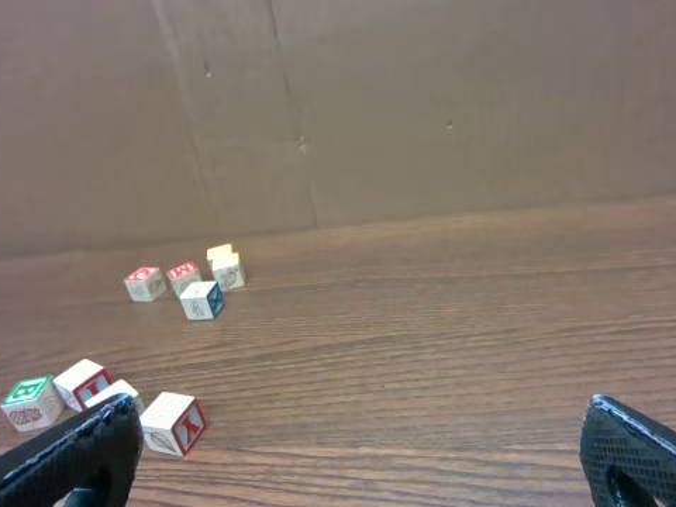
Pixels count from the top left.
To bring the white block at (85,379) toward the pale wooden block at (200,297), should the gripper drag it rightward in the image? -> yes
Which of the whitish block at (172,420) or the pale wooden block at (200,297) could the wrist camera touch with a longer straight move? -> the pale wooden block
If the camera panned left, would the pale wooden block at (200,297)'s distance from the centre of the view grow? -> no
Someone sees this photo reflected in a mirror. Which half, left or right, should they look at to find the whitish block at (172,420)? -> right
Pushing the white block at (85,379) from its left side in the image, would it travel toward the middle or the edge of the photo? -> the middle
